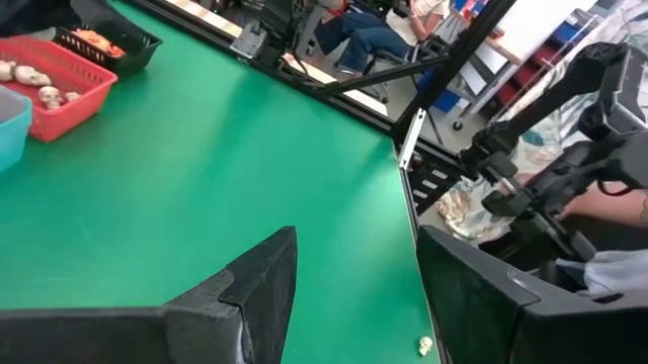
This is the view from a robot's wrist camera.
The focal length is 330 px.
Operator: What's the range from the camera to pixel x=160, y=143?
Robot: 44.6 cm
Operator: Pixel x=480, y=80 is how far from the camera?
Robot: 369.1 cm
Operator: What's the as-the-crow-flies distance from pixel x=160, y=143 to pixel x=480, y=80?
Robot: 395.6 cm
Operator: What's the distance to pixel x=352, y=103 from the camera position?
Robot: 83.7 cm
